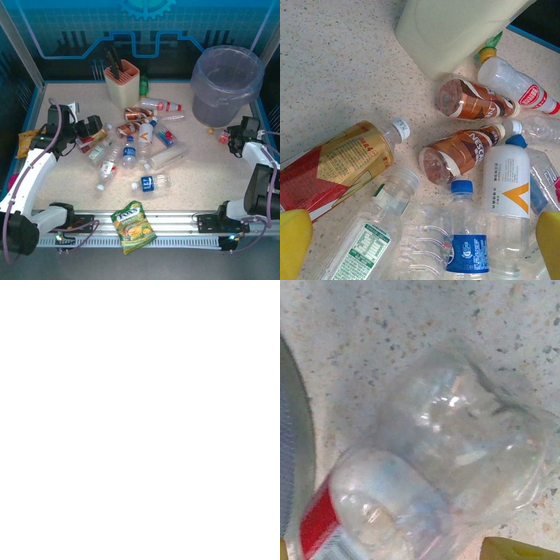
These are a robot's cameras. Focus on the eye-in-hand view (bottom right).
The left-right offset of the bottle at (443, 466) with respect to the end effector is 0.025 m right.
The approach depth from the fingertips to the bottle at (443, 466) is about 0.043 m.
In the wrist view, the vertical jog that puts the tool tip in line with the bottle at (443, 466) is 0.003 m up.
